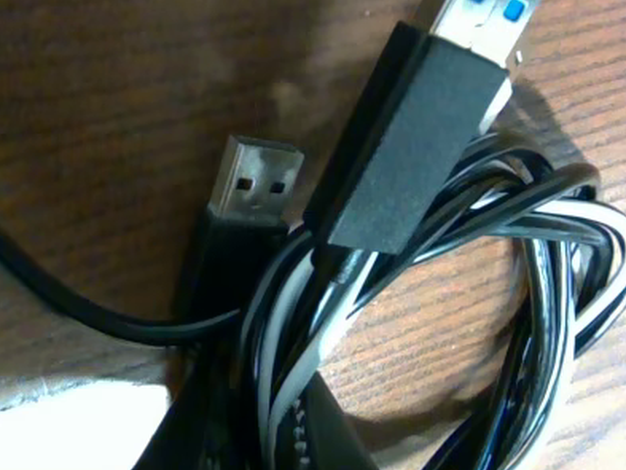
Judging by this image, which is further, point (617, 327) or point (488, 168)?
point (617, 327)

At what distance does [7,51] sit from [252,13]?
3.6 centimetres

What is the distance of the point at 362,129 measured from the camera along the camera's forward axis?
67 mm

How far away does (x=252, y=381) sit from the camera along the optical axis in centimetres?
8.3

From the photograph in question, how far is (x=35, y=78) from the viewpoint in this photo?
6.7cm

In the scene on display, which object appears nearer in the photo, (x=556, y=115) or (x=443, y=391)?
(x=556, y=115)

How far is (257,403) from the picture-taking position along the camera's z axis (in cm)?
7.8

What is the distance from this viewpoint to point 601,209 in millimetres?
113

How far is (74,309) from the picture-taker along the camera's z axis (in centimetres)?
8.1

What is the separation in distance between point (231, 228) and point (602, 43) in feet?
0.293

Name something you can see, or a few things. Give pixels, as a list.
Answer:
- black cable (16, 266)
- white cable (625, 235)

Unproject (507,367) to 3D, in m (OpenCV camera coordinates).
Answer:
(0.048, 0.033, 0.137)

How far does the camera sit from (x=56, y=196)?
0.075 meters

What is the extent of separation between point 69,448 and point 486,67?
0.096 metres

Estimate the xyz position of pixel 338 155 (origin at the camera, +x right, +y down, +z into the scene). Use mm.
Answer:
(3, -11, 71)

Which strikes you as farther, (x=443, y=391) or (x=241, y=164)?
(x=443, y=391)

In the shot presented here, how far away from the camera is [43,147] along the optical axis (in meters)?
0.071

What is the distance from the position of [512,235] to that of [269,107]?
55 millimetres
